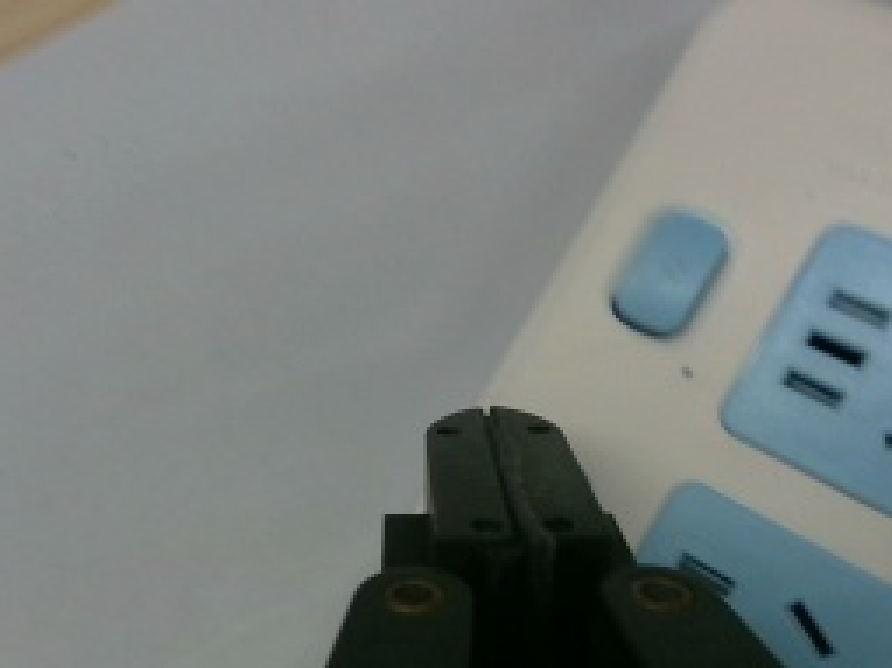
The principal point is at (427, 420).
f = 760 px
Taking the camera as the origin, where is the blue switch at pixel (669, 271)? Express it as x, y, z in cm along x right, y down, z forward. (3.5, -2.2, 11.0)
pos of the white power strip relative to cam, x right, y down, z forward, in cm (5.8, -1.7, 10.3)
